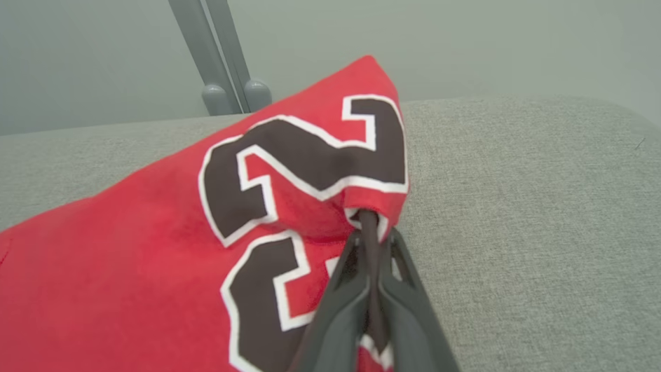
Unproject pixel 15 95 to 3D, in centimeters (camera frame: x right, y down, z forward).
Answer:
(-48.9, -14.0, 57.0)

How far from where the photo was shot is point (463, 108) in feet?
0.856

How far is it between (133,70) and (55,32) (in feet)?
0.334

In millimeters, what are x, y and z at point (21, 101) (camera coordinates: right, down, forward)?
(-485, -133, 577)

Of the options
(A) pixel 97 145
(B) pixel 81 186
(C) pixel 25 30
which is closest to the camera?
(B) pixel 81 186

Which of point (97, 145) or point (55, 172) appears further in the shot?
point (97, 145)

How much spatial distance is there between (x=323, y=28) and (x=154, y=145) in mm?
331

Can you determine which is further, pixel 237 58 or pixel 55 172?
pixel 237 58

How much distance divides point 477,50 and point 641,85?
34.6cm

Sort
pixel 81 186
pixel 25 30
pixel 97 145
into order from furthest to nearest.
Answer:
pixel 25 30 → pixel 97 145 → pixel 81 186

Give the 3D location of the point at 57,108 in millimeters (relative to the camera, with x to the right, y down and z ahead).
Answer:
(-437, -123, 591)

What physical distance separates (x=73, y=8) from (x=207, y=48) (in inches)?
6.69

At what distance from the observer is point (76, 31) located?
507 millimetres

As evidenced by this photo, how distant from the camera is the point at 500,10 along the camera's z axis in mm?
503

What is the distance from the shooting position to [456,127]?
242 millimetres

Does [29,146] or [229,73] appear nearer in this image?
[29,146]

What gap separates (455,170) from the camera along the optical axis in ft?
0.667

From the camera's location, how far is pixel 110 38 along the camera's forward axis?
51.7 cm

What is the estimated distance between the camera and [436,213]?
0.177 metres

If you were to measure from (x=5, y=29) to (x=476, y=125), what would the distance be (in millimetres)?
627

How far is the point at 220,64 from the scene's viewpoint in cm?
55.3

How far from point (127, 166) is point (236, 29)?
328mm

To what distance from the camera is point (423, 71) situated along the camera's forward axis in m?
0.570
